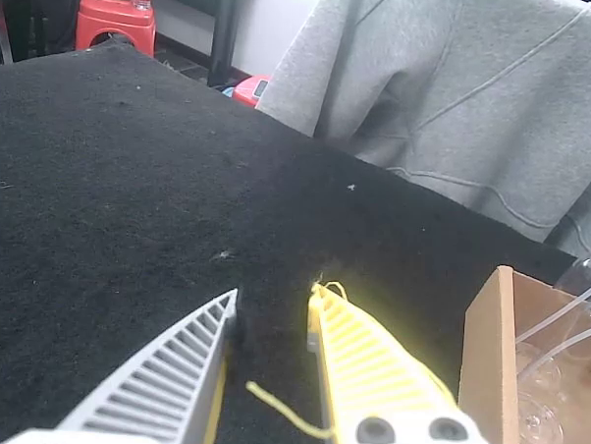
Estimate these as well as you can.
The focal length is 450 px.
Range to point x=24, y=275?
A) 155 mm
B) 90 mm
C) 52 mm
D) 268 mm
D) 268 mm
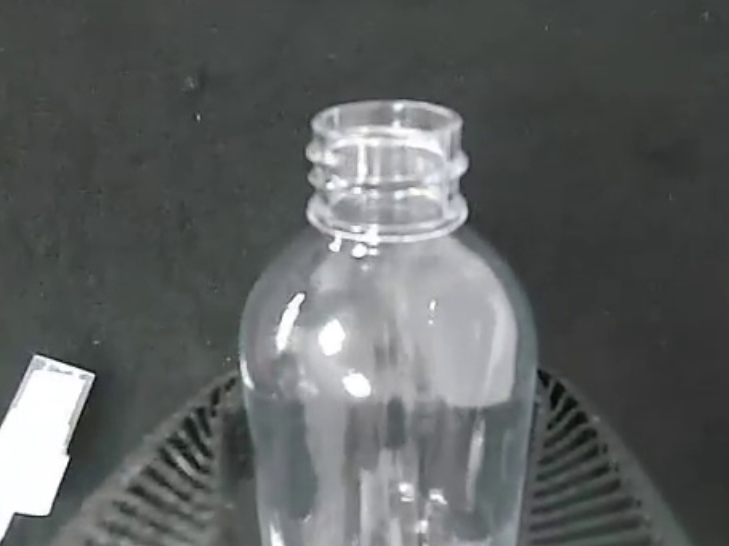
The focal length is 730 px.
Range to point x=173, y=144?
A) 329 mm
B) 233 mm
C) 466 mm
B) 233 mm
